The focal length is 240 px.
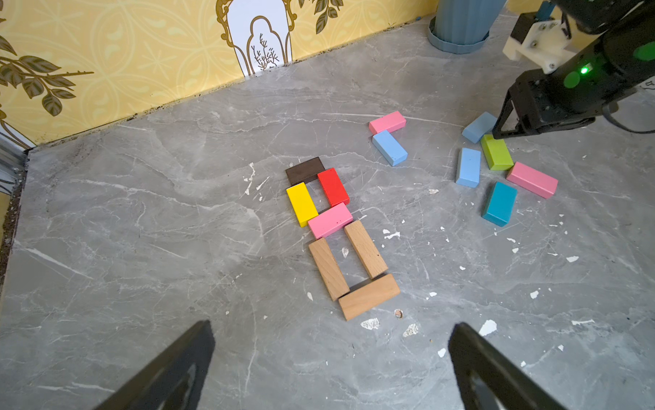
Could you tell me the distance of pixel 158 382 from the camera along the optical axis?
0.236 ft

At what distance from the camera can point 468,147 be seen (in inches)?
16.27

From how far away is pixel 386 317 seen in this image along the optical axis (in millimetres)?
303

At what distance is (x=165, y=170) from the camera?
42.2 cm

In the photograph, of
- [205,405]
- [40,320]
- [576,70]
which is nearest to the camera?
[576,70]

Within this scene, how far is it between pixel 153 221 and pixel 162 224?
18 millimetres

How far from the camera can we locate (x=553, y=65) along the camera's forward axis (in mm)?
266

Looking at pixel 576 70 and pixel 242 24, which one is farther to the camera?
pixel 242 24

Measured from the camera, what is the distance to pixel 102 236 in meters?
0.369

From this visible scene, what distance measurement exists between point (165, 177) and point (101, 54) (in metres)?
0.236

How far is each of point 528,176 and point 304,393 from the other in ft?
1.348

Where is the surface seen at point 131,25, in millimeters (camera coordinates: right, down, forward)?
(-337, -289, 407)

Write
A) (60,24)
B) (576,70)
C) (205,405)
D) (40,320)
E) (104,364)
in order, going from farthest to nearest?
(60,24) > (40,320) > (104,364) > (205,405) > (576,70)

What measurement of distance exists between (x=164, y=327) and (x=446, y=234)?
1.272ft

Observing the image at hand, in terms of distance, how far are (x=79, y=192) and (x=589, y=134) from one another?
86.8 centimetres

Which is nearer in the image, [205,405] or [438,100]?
[205,405]

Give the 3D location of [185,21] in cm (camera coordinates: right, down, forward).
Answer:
(-26.1, -31.5, 43.6)

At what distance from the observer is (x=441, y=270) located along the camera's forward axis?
12.75 inches

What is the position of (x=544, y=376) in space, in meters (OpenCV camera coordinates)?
(0.234, 0.173, 0.269)

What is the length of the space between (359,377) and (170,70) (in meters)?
0.595

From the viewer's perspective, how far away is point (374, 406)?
0.871 ft

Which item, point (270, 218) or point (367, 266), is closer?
point (367, 266)

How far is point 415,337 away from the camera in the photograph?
0.292 metres
